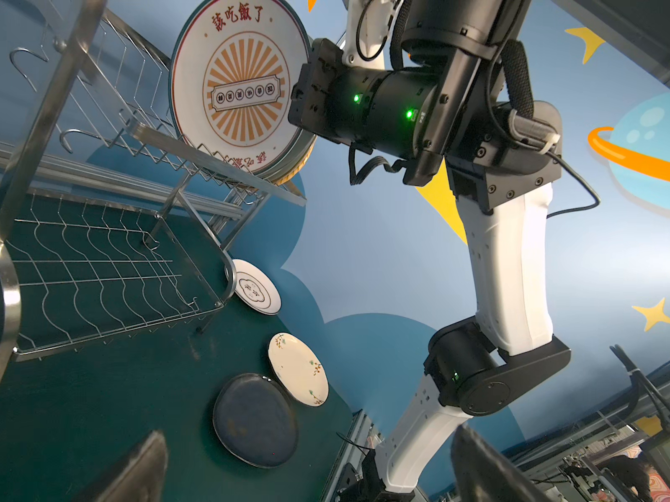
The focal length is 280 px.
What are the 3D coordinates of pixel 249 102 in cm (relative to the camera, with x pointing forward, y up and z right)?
(36.6, 17.4, -11.1)

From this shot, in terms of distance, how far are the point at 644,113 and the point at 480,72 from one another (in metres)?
0.705

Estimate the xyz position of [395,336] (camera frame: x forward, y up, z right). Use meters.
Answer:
(0.780, -0.226, 0.164)

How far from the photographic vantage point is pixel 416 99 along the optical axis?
0.214 m

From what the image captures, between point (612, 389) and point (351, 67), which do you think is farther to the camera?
point (612, 389)

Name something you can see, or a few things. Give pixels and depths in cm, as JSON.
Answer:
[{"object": "black plate", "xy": [254, 419], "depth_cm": 46.9}]

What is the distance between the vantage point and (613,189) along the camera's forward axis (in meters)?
0.664

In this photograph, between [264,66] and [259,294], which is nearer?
[264,66]

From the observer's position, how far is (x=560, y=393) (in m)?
0.665

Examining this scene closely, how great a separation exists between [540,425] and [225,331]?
0.751 m

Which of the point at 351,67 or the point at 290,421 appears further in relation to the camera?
the point at 290,421

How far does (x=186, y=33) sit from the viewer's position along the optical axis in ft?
1.144

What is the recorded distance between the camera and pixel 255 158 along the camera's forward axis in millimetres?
358

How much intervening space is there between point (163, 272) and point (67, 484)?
1.177 feet

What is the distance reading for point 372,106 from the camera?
238 millimetres

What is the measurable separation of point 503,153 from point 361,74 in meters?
0.124

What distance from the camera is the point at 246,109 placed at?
1.205ft

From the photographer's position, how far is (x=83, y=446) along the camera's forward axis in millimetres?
273
